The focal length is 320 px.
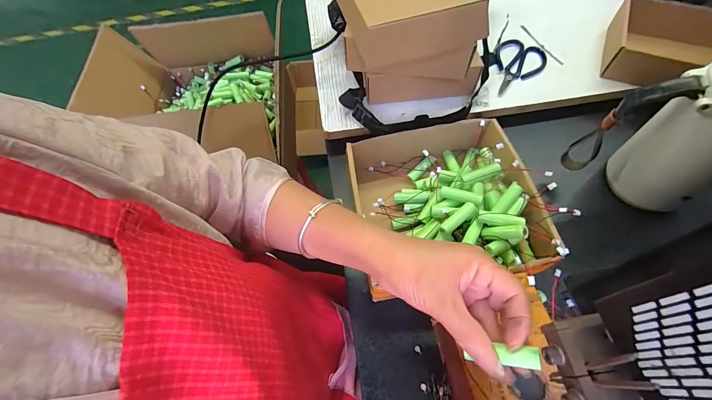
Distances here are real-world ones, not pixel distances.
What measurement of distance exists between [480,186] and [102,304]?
0.377 m

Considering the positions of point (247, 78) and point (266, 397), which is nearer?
point (266, 397)

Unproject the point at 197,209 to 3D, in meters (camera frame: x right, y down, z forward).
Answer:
(-0.141, 0.008, 0.283)

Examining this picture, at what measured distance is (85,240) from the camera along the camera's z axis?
0.595ft

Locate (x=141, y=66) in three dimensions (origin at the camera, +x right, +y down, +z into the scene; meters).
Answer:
(-0.489, -0.304, 0.727)

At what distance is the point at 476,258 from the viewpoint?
0.235 meters

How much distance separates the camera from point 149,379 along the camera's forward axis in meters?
0.172

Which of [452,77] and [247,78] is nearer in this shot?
[452,77]

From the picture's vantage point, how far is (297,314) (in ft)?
1.088

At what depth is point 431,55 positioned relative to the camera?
391 millimetres

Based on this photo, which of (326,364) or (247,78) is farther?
(247,78)

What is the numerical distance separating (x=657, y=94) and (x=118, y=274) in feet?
1.559

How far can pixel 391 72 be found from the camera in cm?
42.9

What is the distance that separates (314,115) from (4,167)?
5.070 ft

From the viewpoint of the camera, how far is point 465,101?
19.05 inches

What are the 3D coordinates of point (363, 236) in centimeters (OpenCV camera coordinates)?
(0.6, 2.9, 25.6)

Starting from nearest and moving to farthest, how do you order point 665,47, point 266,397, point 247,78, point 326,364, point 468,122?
point 266,397
point 326,364
point 468,122
point 665,47
point 247,78

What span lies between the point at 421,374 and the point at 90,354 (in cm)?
29.4

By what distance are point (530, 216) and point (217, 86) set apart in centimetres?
66.3

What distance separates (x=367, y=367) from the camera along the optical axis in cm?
34.7

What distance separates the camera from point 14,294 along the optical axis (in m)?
0.145

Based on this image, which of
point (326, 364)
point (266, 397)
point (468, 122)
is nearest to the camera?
point (266, 397)

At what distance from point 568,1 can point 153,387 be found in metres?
0.804
